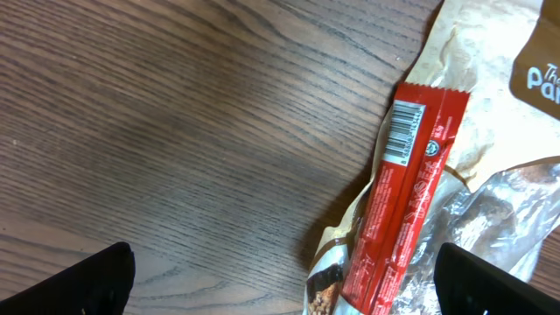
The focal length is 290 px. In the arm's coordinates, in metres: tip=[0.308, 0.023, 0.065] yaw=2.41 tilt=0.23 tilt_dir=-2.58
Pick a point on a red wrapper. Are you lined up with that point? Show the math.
Red wrapper: pixel (429, 108)
Where the gripper would land: (271, 186)
Error right in the image ~ 0.079 m
Error up in the image ~ 0.047 m
Image right, in the arm's axes = (cos(yaw), sin(yaw)) = (cos(2.41), sin(2.41)) = (-0.744, 0.668)
Image up, in the arm's axes = (-sin(yaw), cos(yaw)) = (-0.668, -0.744)
Move = error right * image right + error up * image up = 0.079 * (-0.744, 0.668) + 0.047 * (-0.668, -0.744) = (-0.090, 0.018) m
New position = tip + move = (0.308, 0.023) + (-0.090, 0.018) = (0.218, 0.041) m
Length of the move = sqrt((-0.090)**2 + 0.018**2) = 0.092 m
Lined up (within 0.02 m)? 0.092 >= 0.02, so no
